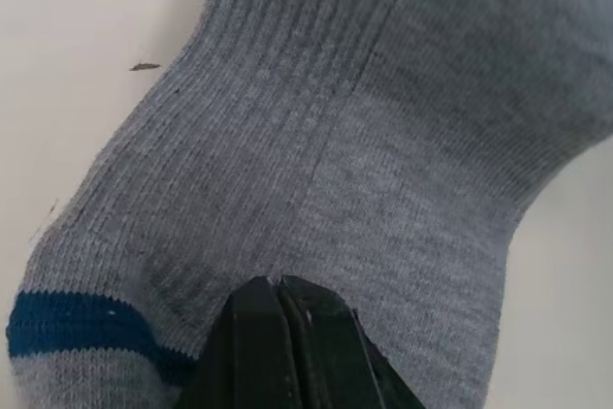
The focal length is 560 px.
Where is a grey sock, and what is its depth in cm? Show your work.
Location: (392, 71)
Edges: (138, 108), (500, 294)
Span in the image = √((500 − 138)² + (294 − 108)²) = 407 px
True span ≈ 7.2 cm
Distance from the camera = focal length × true span / span in the image = 560 × 7.2 / 407 = 9.9 cm
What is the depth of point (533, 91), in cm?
9.6
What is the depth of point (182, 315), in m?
0.090
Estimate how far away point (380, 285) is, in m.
0.096
